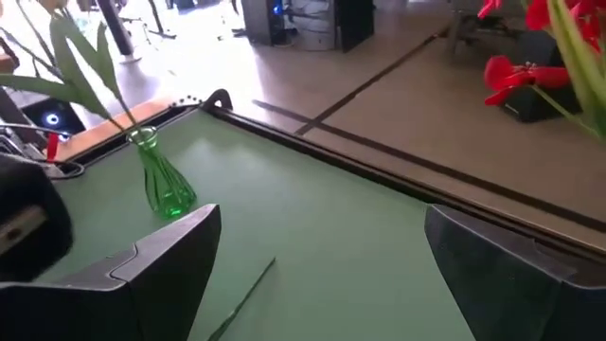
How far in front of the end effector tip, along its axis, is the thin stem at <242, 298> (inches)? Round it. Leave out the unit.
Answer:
7
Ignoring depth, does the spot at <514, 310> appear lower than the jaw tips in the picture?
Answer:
yes
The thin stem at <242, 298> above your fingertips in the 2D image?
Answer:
no
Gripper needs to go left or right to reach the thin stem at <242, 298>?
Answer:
left
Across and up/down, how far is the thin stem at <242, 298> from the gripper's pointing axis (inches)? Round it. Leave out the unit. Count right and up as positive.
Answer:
-3, -8
